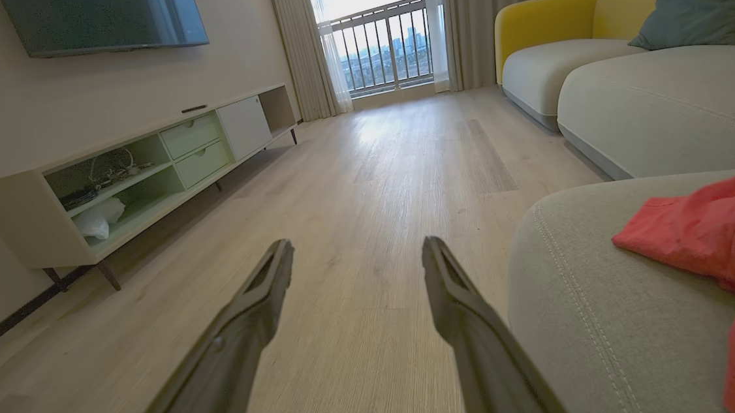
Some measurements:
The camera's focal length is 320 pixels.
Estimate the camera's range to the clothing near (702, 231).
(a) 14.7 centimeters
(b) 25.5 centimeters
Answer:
(b)
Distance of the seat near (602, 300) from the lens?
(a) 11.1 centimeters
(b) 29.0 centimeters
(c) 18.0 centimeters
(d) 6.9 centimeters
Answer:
(b)
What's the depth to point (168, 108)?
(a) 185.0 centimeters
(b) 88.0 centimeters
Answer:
(a)
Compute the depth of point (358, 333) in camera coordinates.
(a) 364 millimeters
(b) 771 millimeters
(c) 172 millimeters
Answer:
(b)
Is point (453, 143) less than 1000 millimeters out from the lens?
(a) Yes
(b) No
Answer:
(b)
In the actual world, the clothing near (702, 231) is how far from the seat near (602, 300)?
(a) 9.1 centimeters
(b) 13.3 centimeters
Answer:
(a)
